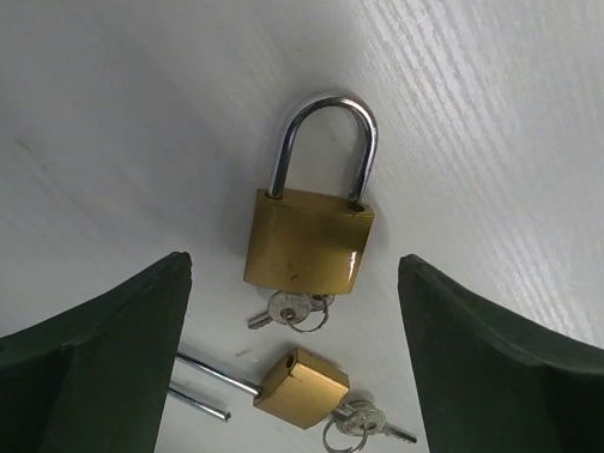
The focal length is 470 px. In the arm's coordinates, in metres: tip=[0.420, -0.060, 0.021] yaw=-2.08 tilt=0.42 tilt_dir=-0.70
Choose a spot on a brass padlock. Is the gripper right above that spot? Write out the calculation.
Brass padlock: at (307, 236)
Spot straight below the gripper: (291, 260)
Offset right in the image ≈ 0.005 m
Offset up in the image ≈ 0.009 m
Image right, in the arm's axes = (cos(yaw), sin(yaw)) = (cos(-2.08), sin(-2.08)) = (-0.487, -0.873)
Image up, in the arm's axes = (-sin(yaw), cos(yaw)) = (0.873, -0.487)
Move = offset right × image right + offset up × image up = 0.005 × (-0.487, -0.873) + 0.009 × (0.873, -0.487) = (0.005, -0.009) m
Target = tip + move = (0.420, -0.060) + (0.005, -0.009) = (0.425, -0.069) m
Distance to move = √(0.005² + (-0.009)²) = 0.010 m
Lined up (within 0.02 m)? 0.010 < 0.02, so yes
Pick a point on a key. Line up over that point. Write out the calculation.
Key: at (285, 308)
Spot straight below the gripper: (291, 260)
Offset right in the image ≈ -0.002 m
Offset up in the image ≈ -0.024 m
Image right, in the arm's axes = (cos(yaw), sin(yaw)) = (cos(-2.08), sin(-2.08)) = (-0.487, -0.873)
Image up, in the arm's axes = (-sin(yaw), cos(yaw)) = (0.873, -0.487)
Move = offset right × image right + offset up × image up = -0.002 × (-0.487, -0.873) + (-0.024) × (0.873, -0.487) = (-0.020, 0.013) m
Target = tip + move = (0.420, -0.060) + (-0.020, 0.013) = (0.400, -0.047) m
Distance to move = √((-0.020)² + 0.013²) = 0.024 m
Lined up before moving (within 0.02 m)? 0.024 ≥ 0.02, so no
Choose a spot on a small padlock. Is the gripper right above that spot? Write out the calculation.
Small padlock: at (302, 390)
Spot straight below the gripper: (291, 260)
Offset right in the image ≈ 0.005 m
Offset up in the image ≈ -0.062 m
Image right, in the arm's axes = (cos(yaw), sin(yaw)) = (cos(-2.08), sin(-2.08)) = (-0.487, -0.873)
Image up, in the arm's axes = (-sin(yaw), cos(yaw)) = (0.873, -0.487)
Move = offset right × image right + offset up × image up = 0.005 × (-0.487, -0.873) + (-0.062) × (0.873, -0.487) = (-0.057, 0.026) m
Target = tip + move = (0.420, -0.060) + (-0.057, 0.026) = (0.363, -0.034) m
Distance to move = √((-0.057)² + 0.026²) = 0.063 m
Lined up (within 0.02 m)? 0.063 ≥ 0.02, so no
